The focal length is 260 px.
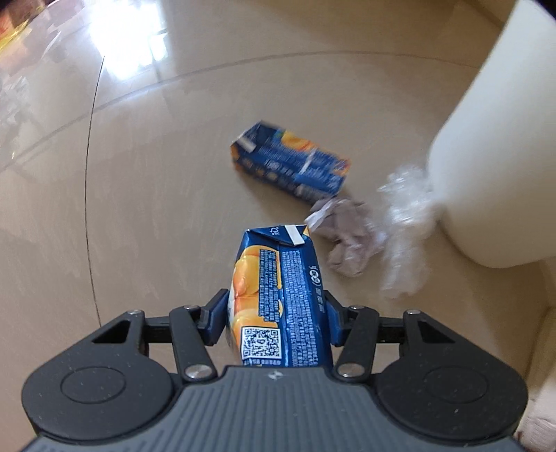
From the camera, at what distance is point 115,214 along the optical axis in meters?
0.249

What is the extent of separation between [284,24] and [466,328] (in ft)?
1.882

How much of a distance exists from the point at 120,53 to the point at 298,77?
36.4cm

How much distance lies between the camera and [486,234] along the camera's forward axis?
0.185 meters

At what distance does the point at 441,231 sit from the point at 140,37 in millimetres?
634

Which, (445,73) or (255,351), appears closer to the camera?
(255,351)

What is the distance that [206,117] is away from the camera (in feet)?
0.967

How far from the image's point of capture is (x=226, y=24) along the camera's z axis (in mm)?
384

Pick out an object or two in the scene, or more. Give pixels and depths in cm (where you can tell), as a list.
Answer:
- floor (156, 208): 25.3 cm
- white bin (504, 156)
- blue juice carton (275, 295): 11.7 cm

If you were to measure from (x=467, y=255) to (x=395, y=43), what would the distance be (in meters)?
0.448

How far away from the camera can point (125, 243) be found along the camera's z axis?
0.786 feet

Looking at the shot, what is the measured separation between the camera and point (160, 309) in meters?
0.221

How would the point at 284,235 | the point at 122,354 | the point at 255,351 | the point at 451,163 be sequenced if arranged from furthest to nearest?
the point at 451,163
the point at 284,235
the point at 255,351
the point at 122,354

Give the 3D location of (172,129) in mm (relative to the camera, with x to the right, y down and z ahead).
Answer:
(-129, -128, 287)

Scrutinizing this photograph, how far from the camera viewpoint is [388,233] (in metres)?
0.245

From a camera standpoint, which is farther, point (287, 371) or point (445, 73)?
point (445, 73)

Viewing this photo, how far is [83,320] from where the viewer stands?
0.691 ft

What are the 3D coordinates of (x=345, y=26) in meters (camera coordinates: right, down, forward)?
(0.142, -0.429, 0.403)
